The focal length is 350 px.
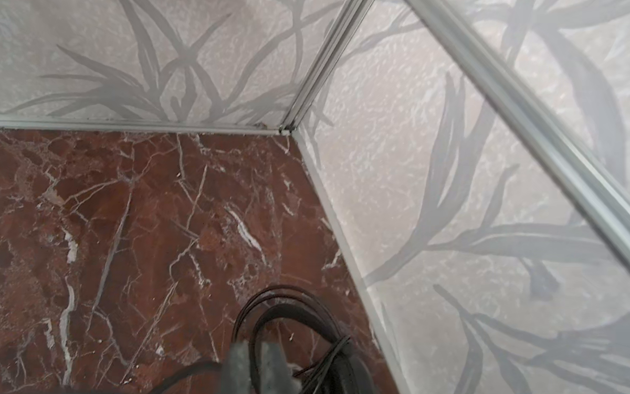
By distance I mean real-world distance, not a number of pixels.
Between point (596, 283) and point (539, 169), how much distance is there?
125 mm

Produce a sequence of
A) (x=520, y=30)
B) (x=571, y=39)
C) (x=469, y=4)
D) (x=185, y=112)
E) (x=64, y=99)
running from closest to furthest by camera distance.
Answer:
1. (x=571, y=39)
2. (x=520, y=30)
3. (x=469, y=4)
4. (x=64, y=99)
5. (x=185, y=112)

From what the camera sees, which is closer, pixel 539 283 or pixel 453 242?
pixel 539 283

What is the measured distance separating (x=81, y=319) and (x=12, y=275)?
0.109 m

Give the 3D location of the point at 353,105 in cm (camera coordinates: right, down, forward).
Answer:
(7.2, -17.5, 73.0)

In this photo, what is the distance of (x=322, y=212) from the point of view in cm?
75.6

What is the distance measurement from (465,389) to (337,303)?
20.6 centimetres

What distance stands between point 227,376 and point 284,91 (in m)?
0.782

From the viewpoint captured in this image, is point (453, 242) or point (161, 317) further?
point (453, 242)

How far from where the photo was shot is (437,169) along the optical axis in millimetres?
596

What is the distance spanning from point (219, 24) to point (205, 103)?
0.188 m

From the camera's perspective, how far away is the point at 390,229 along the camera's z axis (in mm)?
680

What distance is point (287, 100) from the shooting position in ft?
2.758

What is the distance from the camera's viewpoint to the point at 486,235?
0.549 m

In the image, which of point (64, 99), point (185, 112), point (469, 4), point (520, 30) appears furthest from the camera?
point (185, 112)

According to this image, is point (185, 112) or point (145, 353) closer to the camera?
point (145, 353)

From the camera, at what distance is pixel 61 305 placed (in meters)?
0.438

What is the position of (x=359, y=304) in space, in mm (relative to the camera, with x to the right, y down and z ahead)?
(70, 176, 684)

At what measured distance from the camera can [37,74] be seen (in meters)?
0.531

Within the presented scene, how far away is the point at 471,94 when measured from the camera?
541 millimetres

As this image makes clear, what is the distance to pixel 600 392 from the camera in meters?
0.468

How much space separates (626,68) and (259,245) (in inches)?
20.27

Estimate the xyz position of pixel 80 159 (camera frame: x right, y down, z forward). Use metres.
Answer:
(-0.403, -0.058, 0.546)
